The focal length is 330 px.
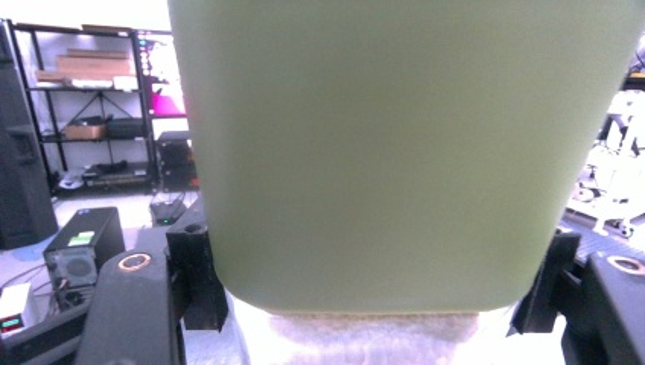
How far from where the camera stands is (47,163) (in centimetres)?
252.2

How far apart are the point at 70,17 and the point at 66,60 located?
295 mm

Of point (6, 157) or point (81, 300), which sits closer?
point (81, 300)

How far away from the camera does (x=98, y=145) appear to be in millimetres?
2723

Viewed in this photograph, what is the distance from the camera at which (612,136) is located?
2501 millimetres

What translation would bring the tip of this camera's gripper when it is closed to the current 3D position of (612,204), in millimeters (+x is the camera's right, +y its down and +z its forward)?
(1938, 136, 2093)

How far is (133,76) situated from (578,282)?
2869mm

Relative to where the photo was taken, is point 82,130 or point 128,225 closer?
point 128,225

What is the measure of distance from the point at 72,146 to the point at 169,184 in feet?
3.118

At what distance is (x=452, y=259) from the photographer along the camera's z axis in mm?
56

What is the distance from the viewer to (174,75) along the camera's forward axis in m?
1.427

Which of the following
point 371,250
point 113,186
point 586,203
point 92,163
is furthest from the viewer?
point 92,163

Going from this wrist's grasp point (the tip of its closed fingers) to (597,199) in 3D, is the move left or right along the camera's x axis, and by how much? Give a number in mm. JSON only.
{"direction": "right", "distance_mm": 1865}

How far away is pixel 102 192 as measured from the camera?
2.514 metres

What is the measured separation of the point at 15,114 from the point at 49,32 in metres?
0.906

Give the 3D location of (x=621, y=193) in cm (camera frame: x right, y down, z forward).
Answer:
(214.9, 7.7, 236.2)

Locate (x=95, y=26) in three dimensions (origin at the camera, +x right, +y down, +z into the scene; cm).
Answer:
(-158.2, -108.8, 227.4)

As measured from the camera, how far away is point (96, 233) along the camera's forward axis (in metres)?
1.341

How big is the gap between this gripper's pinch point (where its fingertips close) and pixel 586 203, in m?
2.812

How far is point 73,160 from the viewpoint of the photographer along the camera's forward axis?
106.27 inches

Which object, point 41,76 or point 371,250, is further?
point 41,76

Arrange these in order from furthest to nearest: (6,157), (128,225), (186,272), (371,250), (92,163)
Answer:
(92,163) → (128,225) → (6,157) → (186,272) → (371,250)

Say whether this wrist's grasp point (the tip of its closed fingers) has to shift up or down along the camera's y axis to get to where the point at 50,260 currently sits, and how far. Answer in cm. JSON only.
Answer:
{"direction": "down", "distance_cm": 28.3}

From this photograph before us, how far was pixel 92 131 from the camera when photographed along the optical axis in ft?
7.797

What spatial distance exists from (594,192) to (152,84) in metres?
2.857

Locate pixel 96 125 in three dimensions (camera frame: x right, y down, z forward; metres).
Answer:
(-1.670, -0.427, 2.420)

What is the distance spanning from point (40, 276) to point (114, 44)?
181.7 cm
